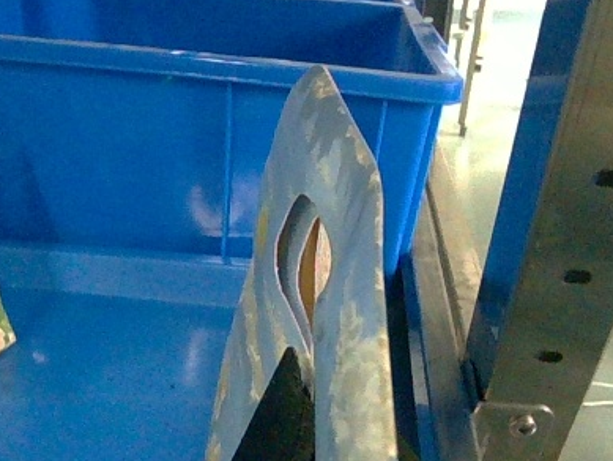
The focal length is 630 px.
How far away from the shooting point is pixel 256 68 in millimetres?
388

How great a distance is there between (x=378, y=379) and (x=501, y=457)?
1.020 feet

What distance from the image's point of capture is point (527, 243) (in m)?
0.28

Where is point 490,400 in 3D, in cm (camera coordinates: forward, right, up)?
(33.3, 9.4, -8.7)

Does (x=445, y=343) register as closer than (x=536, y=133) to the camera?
No

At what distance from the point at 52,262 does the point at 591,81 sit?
0.37 metres

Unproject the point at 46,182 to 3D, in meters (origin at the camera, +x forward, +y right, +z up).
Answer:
(0.443, -0.188, 0.035)

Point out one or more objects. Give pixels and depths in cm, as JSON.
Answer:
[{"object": "shallow tray", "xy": [98, 430], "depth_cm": 34.5}, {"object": "deep bin", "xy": [98, 114], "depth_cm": 41.3}]

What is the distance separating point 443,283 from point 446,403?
124 mm

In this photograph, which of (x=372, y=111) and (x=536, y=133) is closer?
(x=536, y=133)

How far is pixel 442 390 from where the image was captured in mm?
355

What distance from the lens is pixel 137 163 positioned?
1.411 feet

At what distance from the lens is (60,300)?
17.60 inches

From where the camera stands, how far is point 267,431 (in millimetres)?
77

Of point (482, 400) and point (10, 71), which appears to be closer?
point (482, 400)

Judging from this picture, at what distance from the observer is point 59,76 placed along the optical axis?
401mm

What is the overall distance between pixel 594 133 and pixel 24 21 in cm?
69.3

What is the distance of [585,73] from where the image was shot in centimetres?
23.3
